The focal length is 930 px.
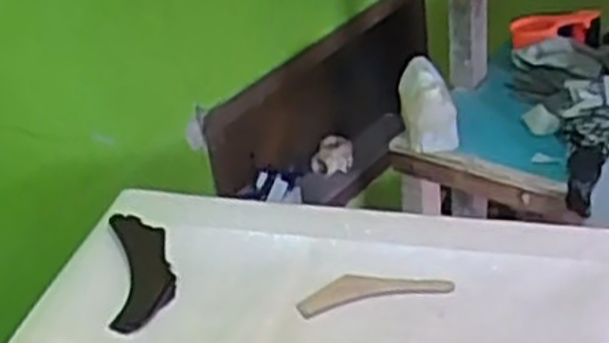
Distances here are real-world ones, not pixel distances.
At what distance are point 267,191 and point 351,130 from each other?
0.387 metres

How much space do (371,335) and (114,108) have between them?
2.854 feet

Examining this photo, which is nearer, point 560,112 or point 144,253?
point 144,253

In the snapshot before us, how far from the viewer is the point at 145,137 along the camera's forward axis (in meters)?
1.692

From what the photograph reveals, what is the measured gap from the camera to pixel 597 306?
2.830ft

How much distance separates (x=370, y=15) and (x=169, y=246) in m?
1.001

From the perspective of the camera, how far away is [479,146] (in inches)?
52.64

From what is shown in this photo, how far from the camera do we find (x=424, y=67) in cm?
134.0

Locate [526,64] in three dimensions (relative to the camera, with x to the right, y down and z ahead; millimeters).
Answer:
(359, -173, 1492)

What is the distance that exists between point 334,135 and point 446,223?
1050mm

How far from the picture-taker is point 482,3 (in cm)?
135.3

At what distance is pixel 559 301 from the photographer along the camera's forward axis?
2.887 feet

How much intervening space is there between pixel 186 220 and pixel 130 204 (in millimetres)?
72

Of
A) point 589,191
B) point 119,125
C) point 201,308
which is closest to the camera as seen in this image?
point 201,308

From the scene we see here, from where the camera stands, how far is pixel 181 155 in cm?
165.8

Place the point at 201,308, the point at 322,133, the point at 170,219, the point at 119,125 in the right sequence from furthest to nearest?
the point at 322,133 → the point at 119,125 → the point at 170,219 → the point at 201,308

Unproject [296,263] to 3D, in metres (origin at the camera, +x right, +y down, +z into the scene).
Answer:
(-0.009, 0.098, 1.005)

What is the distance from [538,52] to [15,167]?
0.823m

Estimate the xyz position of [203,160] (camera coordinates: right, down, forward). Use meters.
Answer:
(-0.178, -0.019, 1.653)

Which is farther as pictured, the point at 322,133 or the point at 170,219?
the point at 322,133

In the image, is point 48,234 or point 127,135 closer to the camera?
point 48,234

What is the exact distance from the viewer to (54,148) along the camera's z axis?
50.84 inches

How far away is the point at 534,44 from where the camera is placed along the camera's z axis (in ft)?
4.952
